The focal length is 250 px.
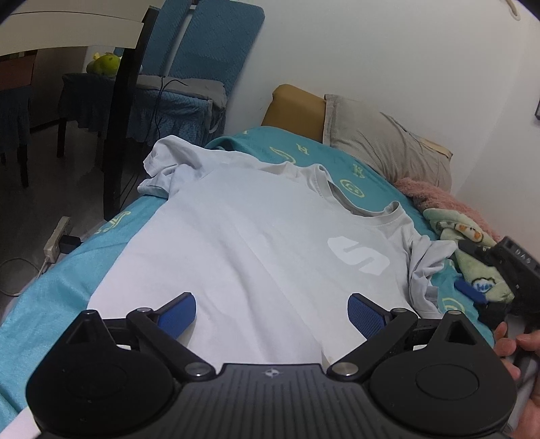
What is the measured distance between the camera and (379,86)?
0.97 m

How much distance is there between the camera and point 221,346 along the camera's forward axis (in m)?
0.17

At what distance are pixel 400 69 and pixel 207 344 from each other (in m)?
1.32

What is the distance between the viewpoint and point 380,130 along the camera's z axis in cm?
89.8

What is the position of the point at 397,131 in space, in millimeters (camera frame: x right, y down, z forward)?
(532, -438, 907)

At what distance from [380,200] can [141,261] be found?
0.67m

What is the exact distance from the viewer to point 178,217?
25.1 cm

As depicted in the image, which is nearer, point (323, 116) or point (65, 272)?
point (65, 272)

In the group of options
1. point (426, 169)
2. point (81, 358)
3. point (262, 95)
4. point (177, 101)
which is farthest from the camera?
point (262, 95)

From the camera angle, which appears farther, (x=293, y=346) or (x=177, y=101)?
(x=177, y=101)

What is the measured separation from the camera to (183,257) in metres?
0.21

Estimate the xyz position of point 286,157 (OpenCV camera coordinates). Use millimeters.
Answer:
(36, -190, 598)

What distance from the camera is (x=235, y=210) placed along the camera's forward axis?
0.952 feet

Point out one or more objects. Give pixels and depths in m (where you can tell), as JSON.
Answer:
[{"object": "grey pillow", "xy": [385, 149], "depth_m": 0.900}, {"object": "tan cushion", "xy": [294, 108], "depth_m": 0.962}, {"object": "power strip", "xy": [56, 240], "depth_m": 0.532}, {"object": "white T-shirt", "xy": [263, 236], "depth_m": 0.272}, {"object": "teal bed sheet", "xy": [51, 304]}, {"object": "green patterned blanket", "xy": [471, 269], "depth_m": 0.506}]

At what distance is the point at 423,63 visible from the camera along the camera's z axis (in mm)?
845

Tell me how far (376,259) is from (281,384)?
324mm

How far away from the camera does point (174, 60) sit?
974 millimetres

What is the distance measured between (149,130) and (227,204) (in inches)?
29.60
